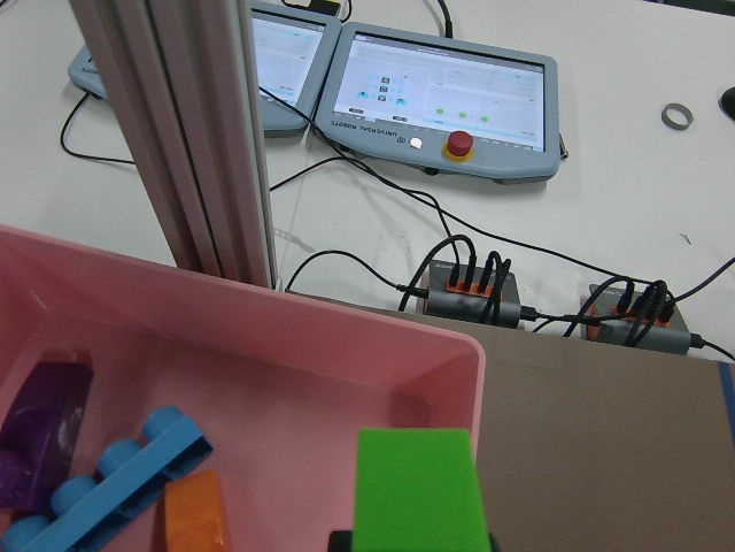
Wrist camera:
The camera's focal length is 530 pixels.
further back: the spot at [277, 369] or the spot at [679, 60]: the spot at [679, 60]
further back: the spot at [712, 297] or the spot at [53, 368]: the spot at [712, 297]
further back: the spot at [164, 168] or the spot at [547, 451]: the spot at [547, 451]
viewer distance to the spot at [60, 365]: 36.3cm
